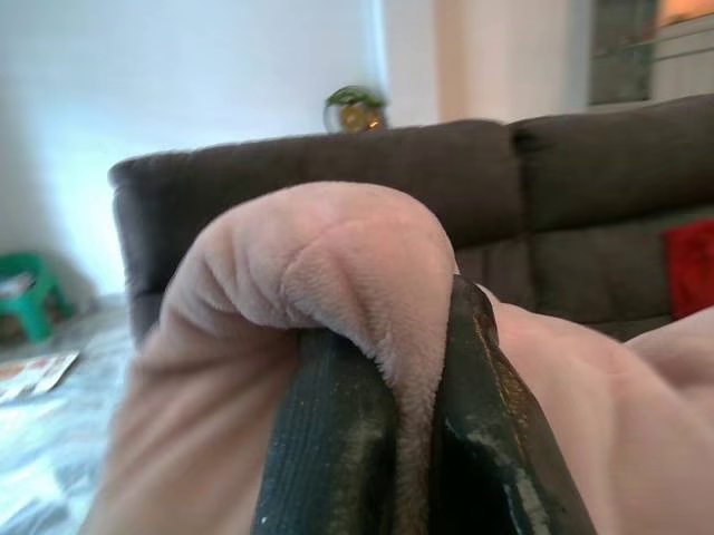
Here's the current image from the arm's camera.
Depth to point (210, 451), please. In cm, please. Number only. 9.9
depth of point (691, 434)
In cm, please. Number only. 9.5
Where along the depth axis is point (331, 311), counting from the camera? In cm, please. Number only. 6.5
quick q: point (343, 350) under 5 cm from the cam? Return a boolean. false
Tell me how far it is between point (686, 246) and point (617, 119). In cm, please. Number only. 26.9
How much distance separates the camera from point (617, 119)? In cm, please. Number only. 85.0
